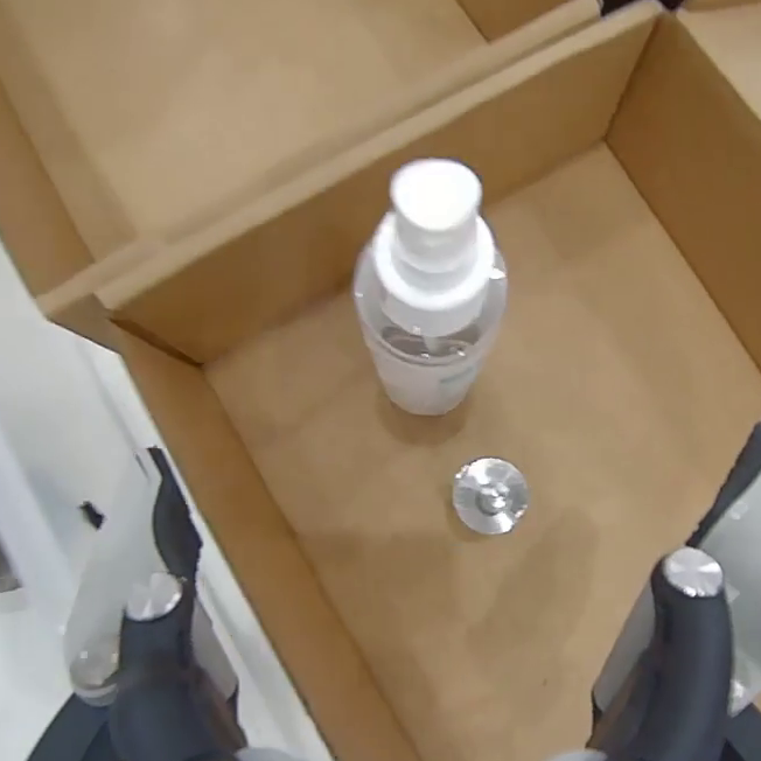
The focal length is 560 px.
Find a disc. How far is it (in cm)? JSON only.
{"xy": [487, 494], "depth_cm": 22.0}
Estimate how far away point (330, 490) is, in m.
0.223
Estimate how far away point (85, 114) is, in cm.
24.1
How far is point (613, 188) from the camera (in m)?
0.240
